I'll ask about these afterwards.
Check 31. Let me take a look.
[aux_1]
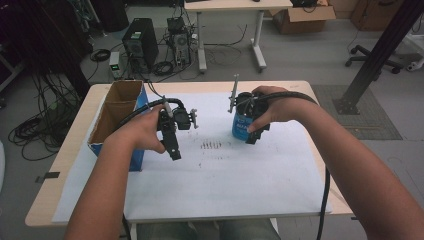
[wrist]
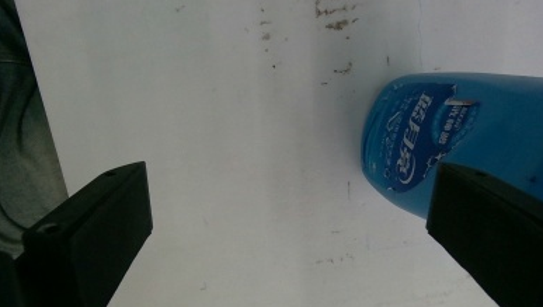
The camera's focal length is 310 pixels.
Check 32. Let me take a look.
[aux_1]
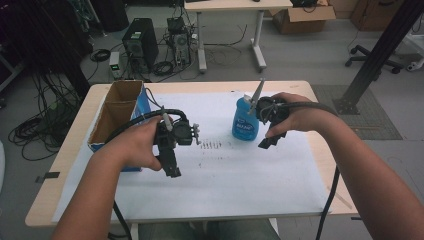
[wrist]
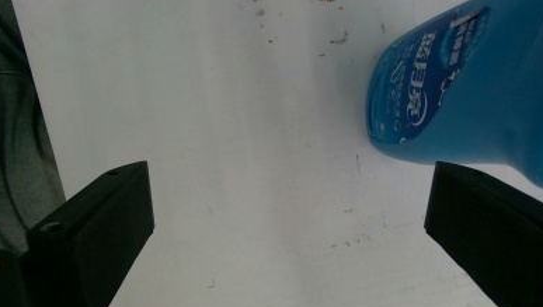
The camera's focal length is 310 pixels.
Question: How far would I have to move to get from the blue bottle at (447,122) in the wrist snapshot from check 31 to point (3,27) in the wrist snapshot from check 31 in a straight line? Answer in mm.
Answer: 455

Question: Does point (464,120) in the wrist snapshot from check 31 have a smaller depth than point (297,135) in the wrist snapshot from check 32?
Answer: Yes.

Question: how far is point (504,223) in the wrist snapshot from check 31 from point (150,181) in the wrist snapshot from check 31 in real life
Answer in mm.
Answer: 239

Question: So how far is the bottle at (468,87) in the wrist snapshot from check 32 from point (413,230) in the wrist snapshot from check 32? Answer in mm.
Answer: 160

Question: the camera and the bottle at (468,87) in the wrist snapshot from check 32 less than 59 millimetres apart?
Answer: No.

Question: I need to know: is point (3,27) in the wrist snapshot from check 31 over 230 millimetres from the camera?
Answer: Yes.

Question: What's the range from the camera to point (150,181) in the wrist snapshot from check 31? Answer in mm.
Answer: 254

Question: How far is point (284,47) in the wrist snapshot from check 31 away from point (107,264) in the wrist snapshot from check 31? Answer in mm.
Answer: 201

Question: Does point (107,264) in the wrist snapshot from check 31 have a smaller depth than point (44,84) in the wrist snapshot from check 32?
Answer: Yes.

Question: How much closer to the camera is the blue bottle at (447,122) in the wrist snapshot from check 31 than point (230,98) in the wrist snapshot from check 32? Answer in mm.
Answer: 93

